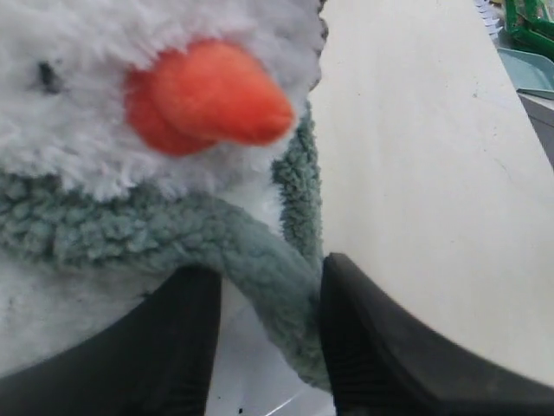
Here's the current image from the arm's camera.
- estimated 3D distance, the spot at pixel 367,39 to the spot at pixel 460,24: 161 millimeters
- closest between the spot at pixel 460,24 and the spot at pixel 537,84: the spot at pixel 460,24
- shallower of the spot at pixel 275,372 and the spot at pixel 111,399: the spot at pixel 111,399
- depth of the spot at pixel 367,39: 420 millimeters
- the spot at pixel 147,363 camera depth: 62 millimeters
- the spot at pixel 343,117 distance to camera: 337 millimeters
